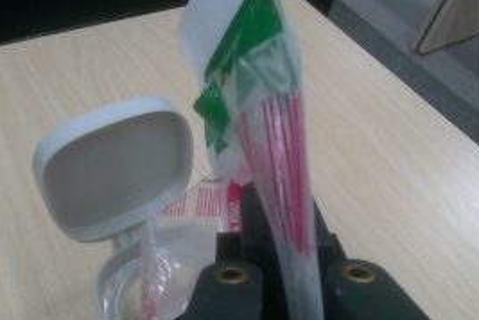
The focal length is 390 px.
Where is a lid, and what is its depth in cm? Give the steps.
Position in the image: (115, 157)
Endpoints: (45, 199), (188, 132)
Span in the image = √((188 − 45)² + (199 − 132)²) = 158 px
True span ≈ 7.3 cm
Distance from the camera = focal length × true span / span in the image = 390 × 7.3 / 158 = 18.0 cm
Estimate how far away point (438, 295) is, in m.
0.330
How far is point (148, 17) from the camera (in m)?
0.511
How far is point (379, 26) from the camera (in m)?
1.626
